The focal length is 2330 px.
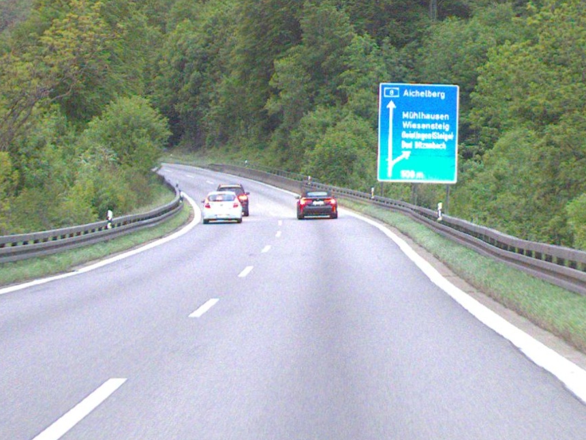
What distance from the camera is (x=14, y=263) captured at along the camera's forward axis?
46.1 m

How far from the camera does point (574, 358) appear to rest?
22.7 meters

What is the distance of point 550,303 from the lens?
105 ft

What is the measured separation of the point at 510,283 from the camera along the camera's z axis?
3932 cm
